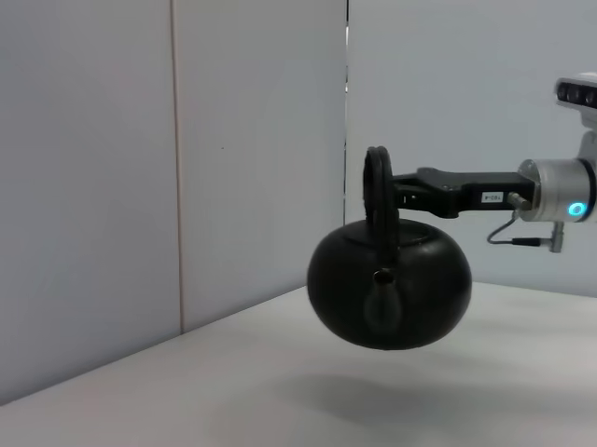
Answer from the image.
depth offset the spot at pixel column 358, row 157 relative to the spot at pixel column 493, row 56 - 0.13 meters
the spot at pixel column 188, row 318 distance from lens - 0.66 meters
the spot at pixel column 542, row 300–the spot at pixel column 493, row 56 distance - 0.36 meters
